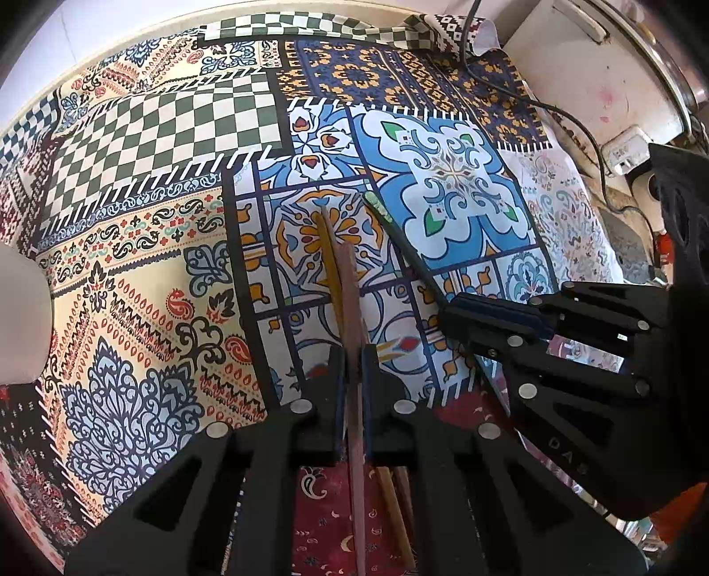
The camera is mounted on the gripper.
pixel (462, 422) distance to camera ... 0.136 m
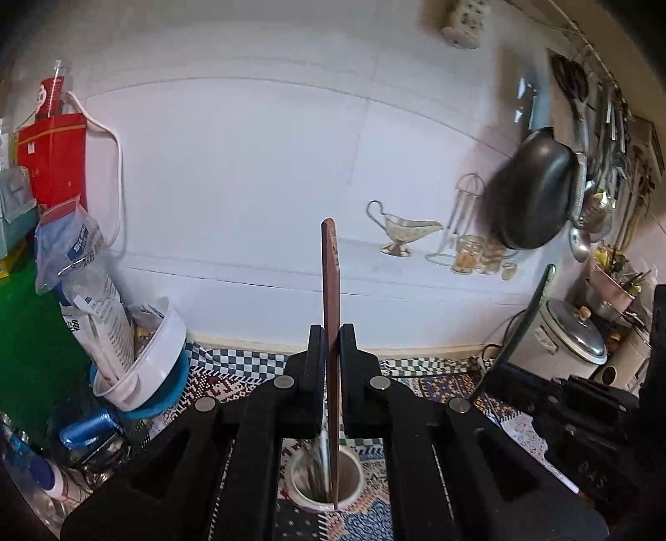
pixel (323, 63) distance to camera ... 0.239 m
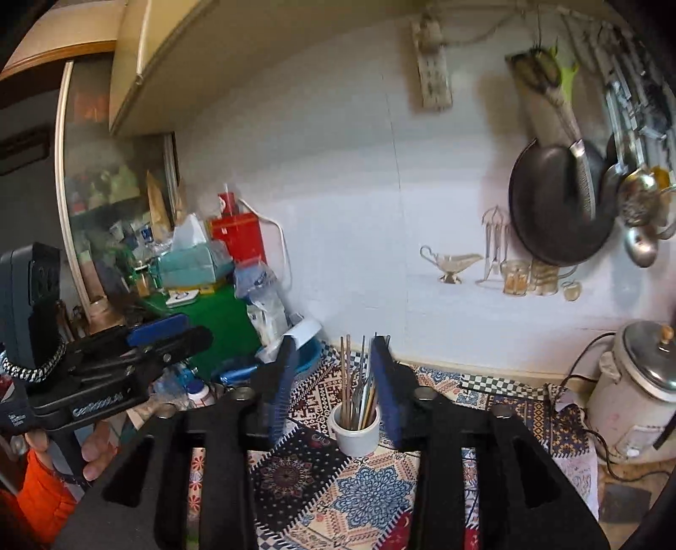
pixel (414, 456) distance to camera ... 0.392 m
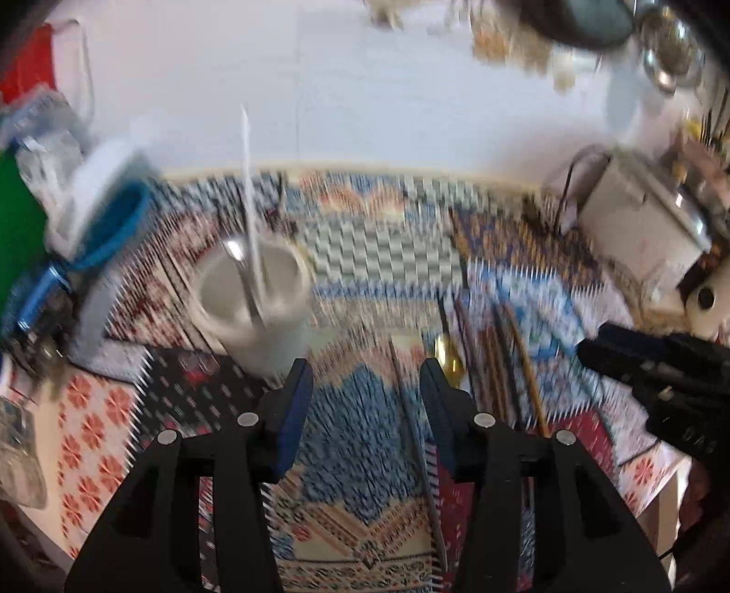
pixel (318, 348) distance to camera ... 0.262 m
